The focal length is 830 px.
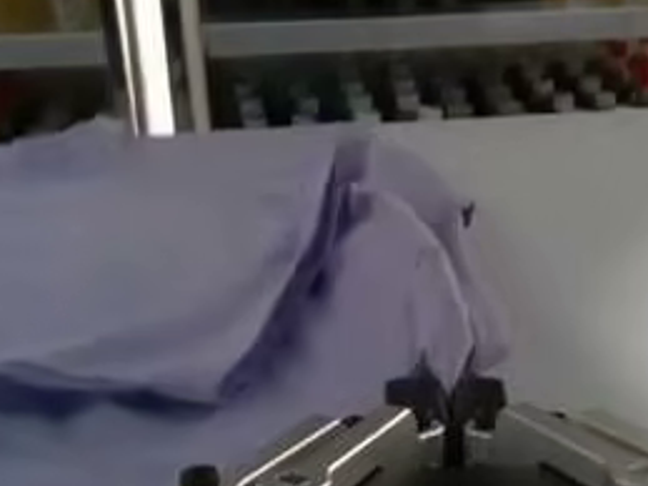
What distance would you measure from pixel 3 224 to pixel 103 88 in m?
0.859

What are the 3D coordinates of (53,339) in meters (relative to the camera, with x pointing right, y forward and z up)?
(-0.102, 0.332, -0.036)

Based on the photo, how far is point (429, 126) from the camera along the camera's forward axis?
50.9 cm

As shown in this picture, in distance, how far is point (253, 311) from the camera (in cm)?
33.2

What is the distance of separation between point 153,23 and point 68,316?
0.607 m

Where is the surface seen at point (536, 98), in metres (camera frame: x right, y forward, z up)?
(0.307, 1.163, 0.207)

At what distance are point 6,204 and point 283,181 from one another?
13.9cm

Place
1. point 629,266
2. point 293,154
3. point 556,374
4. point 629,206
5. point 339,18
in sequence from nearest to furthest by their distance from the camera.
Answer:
point 556,374, point 629,266, point 629,206, point 293,154, point 339,18

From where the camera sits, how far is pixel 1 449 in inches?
11.25

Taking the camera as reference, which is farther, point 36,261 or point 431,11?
point 431,11

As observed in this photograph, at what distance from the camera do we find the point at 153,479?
0.284m

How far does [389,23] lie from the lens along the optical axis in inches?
39.16

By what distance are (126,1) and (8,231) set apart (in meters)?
0.520

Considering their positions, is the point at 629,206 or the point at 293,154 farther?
the point at 293,154

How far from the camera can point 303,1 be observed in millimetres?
1010

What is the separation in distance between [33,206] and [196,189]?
8.0cm

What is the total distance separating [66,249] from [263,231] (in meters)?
0.089

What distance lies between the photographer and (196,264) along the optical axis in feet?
1.238

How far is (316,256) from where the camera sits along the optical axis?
13.70 inches

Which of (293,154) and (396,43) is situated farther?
(396,43)

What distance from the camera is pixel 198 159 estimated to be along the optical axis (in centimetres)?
47.6

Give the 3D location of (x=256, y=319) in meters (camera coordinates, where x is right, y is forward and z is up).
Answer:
(-0.025, 0.324, -0.029)

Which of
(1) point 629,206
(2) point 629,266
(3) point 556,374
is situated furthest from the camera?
(1) point 629,206
